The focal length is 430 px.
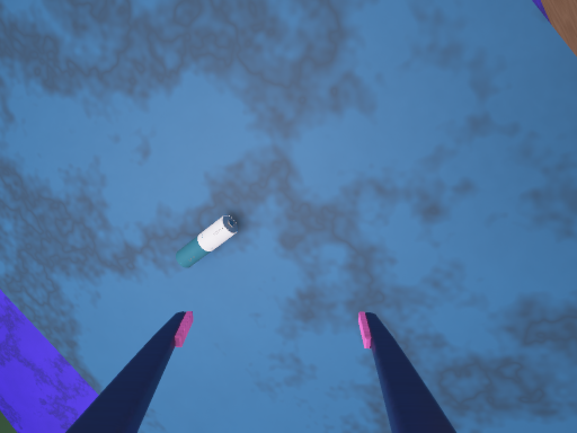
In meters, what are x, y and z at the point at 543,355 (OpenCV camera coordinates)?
(0.151, 0.082, 0.257)

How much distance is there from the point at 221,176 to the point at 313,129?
71mm

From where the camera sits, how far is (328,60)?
9.35 inches

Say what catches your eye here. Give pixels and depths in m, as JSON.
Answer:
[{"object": "battery", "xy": [206, 241], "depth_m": 0.289}]

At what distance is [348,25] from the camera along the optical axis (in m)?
0.228

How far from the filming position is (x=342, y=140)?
0.250m

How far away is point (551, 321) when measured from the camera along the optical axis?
248 millimetres

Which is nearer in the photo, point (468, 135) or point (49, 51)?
point (468, 135)

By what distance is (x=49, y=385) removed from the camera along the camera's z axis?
433 millimetres

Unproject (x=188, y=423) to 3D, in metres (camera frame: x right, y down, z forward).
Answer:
(-0.088, 0.182, 0.381)

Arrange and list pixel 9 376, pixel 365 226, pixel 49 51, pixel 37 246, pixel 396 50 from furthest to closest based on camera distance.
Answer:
pixel 9 376 → pixel 37 246 → pixel 49 51 → pixel 365 226 → pixel 396 50

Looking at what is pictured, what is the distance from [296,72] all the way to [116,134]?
5.39 inches

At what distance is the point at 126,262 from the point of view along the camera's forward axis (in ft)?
1.109

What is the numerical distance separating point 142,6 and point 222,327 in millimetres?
225

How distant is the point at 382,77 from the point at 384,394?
168mm

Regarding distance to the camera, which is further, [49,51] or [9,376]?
[9,376]

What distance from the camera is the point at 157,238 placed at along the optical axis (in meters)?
0.320

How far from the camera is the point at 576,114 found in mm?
209
